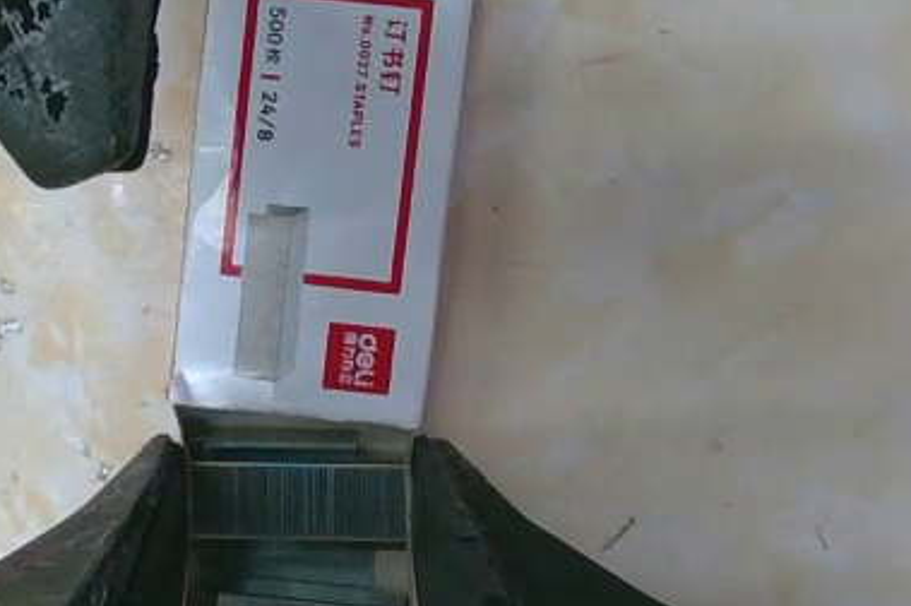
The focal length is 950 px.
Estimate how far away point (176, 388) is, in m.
0.14
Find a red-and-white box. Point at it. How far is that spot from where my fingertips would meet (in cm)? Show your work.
Where the fingertips would meet: at (310, 458), depth: about 14.9 cm
Red-and-white box: at (337, 51), depth: about 13.6 cm
Ahead = object depth - fingertip depth = 13.6 - 14.9 = -1.3 cm
Right of the fingertips: about 0.4 cm
Down from the fingertips: about -6.0 cm
Total distance = sqrt(ahead^2 + right^2 + down^2) = sqrt((-1.3)^2 + 0.4^2 + (-6.0)^2) = 6.2 cm
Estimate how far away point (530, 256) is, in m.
0.15
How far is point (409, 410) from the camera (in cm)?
14.0
